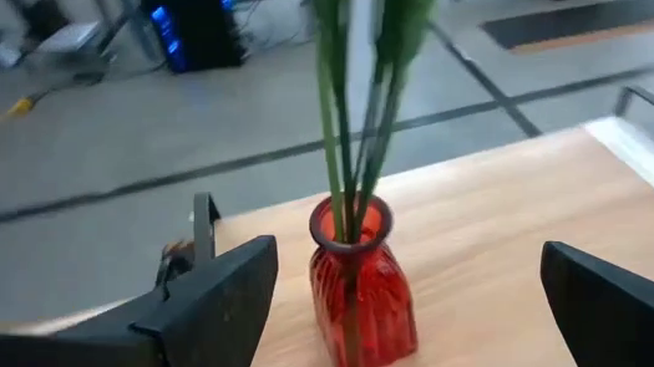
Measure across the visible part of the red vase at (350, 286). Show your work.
Physical size ≈ 4.8 cm
Endpoints: (314, 295), (403, 274)
Size in pixels = sqrt((403 - 314)^2 + (295 - 274)^2) = 91 px
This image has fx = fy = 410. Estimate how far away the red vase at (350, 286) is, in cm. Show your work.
Depth = focal length * physical size / size in pixels = 410 * 4.8 / 91 = 21.6 cm
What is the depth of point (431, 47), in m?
2.672
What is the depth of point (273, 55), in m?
2.733
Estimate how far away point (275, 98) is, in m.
2.338
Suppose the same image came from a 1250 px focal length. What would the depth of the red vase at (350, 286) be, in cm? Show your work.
Depth = focal length * physical size / size in pixels = 1250 * 4.8 / 91 = 65.9 cm
